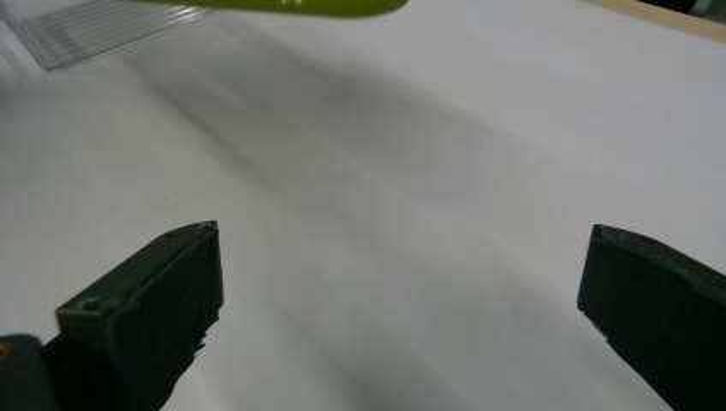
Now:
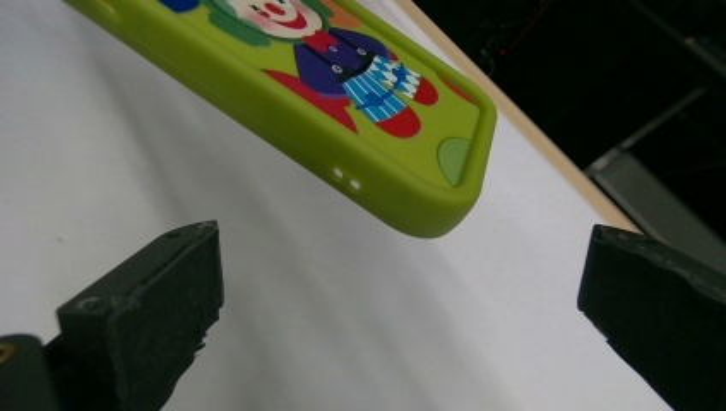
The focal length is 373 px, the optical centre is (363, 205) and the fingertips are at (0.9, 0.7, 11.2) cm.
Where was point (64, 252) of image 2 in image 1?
[167, 207]
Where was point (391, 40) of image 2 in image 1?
out of view
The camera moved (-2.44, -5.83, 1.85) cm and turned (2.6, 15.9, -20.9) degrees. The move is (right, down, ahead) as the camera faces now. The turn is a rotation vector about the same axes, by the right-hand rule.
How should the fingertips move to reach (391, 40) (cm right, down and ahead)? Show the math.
In image 1: out of view, so can't triangulate
Estimated depth: about 12.7 cm
Right of the camera = (x - centre x) * depth / focal length = (391 - 363) * 12.7 / 373 = 1.0 cm
Down from the camera = (y - centre y) * depth / focal length = (40 - 205) * 12.7 / 373 = -5.6 cm
Offset = (right, down, depth) - fingertips = (1.0, -5.6, 12.7) - (0.9, 0.7, 11.2) = (0.1, -6.3, 1.5) cm
If I closed now, would that point be between the fingertips? no
